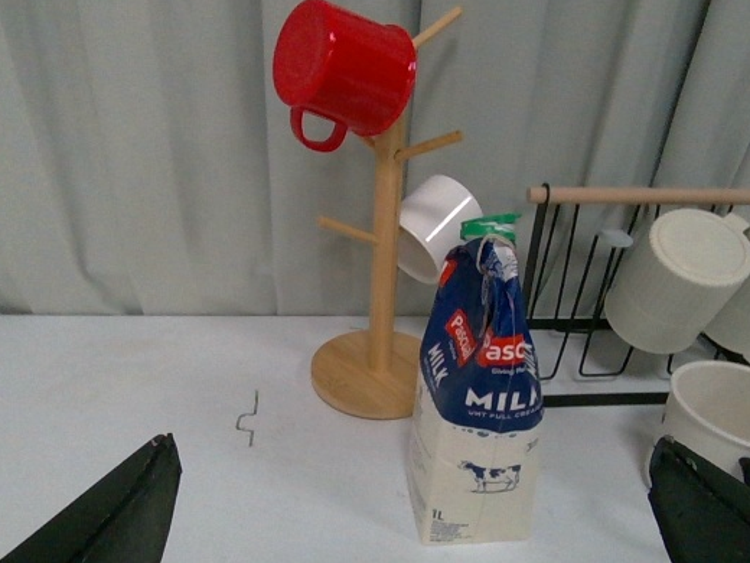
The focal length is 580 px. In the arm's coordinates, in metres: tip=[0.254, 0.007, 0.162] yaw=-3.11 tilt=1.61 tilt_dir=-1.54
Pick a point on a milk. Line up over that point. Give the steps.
Milk: at (475, 397)
Going straight down, the gripper lands: below the image
Gap right in the image ≈ 0.064 m
Gap up in the image ≈ 0.180 m
Image right, in the arm's axes = (cos(yaw), sin(yaw)) = (cos(-3.11), sin(-3.11)) = (-1.000, -0.032)
Image up, in the arm's axes = (-sin(yaw), cos(yaw)) = (0.032, -1.000)
Move = gap right × image right + gap up × image up = 0.064 × (-1.000, -0.032) + 0.180 × (0.032, -1.000) = (-0.058, -0.182) m
New position = tip + move = (0.254, 0.007) + (-0.058, -0.182) = (0.196, -0.175) m
Length of the move = √((-0.058)² + (-0.182)²) = 0.191 m
Lined up before the move (within 0.02 m)? 0.191 ≥ 0.02, so no
